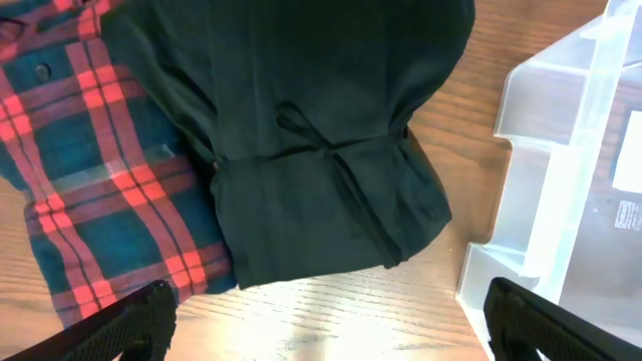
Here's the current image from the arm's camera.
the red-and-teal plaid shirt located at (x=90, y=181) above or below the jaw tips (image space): above
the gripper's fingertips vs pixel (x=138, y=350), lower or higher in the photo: higher
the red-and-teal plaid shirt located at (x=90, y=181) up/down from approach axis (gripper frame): down by 38 millimetres
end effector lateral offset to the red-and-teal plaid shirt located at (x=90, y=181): left by 180 millimetres
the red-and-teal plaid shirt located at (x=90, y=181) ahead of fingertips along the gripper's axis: 154 millimetres
